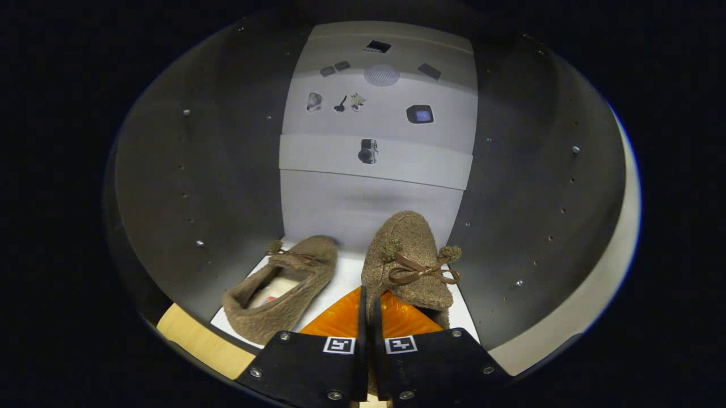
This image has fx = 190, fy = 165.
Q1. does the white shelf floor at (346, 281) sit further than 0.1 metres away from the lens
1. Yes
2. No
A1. 1.

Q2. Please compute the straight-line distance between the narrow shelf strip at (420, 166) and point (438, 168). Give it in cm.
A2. 3.2 centimetres

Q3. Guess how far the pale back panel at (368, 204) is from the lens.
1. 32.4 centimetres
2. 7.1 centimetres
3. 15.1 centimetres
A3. 1.

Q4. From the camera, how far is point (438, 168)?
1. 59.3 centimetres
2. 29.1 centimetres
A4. 2.

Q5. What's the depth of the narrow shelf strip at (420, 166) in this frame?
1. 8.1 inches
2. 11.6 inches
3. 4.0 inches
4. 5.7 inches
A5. 2.

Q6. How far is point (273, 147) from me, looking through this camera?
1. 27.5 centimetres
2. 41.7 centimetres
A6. 1.

